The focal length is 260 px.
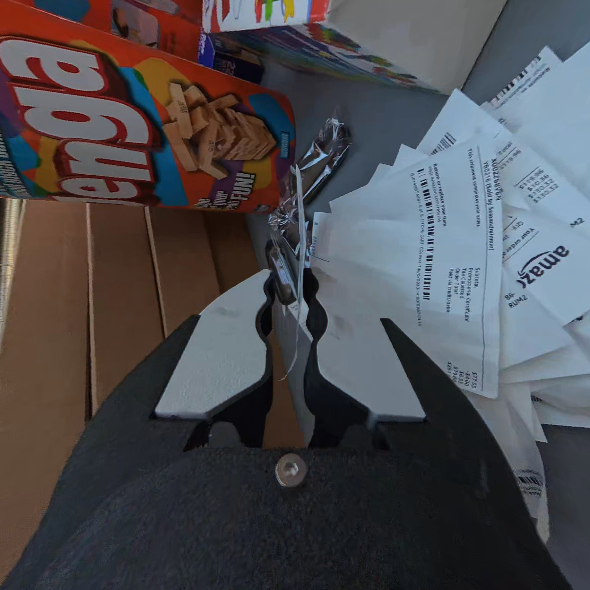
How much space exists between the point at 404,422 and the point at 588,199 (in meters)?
0.098

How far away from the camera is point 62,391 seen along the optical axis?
0.714ft

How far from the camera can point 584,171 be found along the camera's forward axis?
88 millimetres

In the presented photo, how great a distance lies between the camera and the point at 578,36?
95 millimetres

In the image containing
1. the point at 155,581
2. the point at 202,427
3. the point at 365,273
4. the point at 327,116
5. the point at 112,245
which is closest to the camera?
the point at 155,581

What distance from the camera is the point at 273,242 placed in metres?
0.296

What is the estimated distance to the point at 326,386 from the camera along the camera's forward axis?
0.071 meters

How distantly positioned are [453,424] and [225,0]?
234 mm

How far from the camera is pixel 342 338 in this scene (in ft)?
0.282

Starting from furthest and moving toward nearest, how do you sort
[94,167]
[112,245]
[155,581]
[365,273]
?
[112,245] > [94,167] > [365,273] > [155,581]

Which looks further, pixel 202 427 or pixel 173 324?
pixel 173 324

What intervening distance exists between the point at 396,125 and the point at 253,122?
131 mm

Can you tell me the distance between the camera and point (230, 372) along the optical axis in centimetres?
7.3

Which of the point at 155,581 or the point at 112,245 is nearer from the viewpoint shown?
the point at 155,581

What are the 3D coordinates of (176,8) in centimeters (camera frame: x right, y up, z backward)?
(-9.8, 23.6, -20.7)

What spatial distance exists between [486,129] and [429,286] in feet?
0.225

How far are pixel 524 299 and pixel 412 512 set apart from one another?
9.0 centimetres

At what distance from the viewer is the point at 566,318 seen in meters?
0.089

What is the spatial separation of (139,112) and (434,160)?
20.2cm

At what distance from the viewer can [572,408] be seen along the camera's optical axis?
3.99 inches

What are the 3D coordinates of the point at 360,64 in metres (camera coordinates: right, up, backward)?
(0.032, 0.113, -0.126)

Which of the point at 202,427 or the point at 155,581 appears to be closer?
the point at 155,581

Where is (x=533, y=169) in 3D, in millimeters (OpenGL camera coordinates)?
(89, 47, -97)
